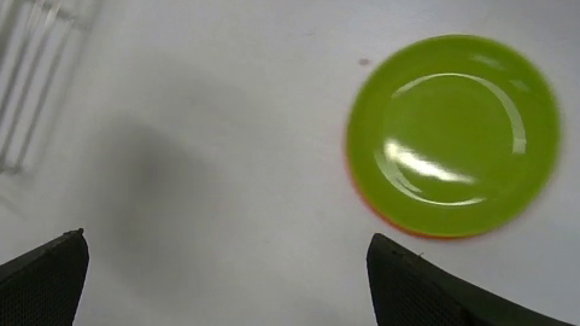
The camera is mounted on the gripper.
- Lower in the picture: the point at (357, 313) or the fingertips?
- the point at (357, 313)
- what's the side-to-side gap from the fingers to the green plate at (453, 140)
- 6.6 inches right
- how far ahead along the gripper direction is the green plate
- approx. 7.1 inches
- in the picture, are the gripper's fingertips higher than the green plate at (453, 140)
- no
